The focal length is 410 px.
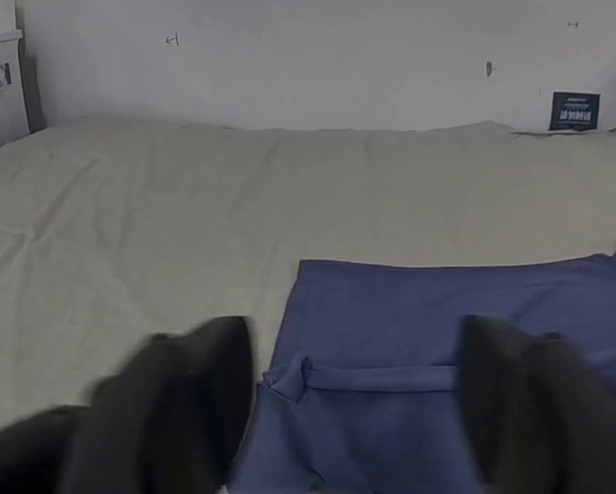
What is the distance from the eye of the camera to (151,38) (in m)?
1.111

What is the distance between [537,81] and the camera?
997mm

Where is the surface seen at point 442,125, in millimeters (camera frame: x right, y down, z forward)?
(397, -350, 1110)

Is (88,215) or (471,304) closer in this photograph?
(471,304)

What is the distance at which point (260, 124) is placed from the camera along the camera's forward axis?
1201 mm

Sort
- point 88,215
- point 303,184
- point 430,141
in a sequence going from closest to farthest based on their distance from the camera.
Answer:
point 88,215 → point 303,184 → point 430,141

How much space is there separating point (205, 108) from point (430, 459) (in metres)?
1.168

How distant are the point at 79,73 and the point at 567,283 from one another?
59.82 inches

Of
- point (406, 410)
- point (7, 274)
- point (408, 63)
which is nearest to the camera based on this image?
point (406, 410)

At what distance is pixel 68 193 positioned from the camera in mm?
712

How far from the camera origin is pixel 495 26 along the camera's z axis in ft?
3.079

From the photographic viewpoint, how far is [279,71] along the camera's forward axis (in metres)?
1.108

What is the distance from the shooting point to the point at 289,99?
114.6 centimetres

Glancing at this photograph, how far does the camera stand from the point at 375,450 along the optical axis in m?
0.304

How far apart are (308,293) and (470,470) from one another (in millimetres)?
264

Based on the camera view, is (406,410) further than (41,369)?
No

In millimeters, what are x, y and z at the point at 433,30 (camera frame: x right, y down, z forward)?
(350, -596, 976)

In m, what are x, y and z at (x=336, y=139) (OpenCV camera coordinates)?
(0.070, -0.267, 0.981)

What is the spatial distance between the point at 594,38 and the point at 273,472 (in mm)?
1323

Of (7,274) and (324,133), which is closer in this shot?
(7,274)

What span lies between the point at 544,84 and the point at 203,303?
3.672 feet

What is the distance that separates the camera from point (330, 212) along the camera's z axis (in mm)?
644

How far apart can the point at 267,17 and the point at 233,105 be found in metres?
0.290
